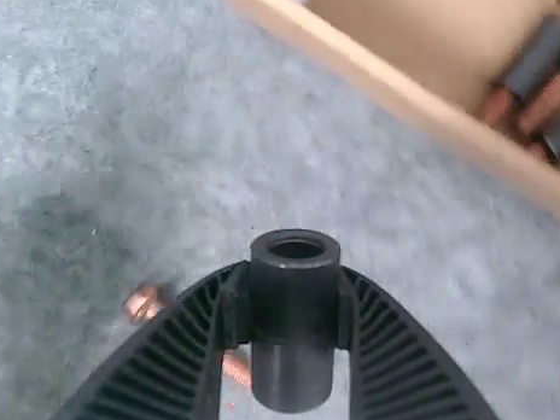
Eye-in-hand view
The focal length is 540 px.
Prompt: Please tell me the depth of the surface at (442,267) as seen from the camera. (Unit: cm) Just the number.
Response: 24.5

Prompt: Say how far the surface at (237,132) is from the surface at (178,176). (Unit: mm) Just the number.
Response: 33

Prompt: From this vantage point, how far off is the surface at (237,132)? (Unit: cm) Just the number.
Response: 24.0

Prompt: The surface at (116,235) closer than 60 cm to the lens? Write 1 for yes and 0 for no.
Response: 1

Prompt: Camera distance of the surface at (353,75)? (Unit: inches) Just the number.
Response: 8.1

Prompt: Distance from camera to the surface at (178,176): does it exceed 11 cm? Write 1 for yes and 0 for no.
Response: 1

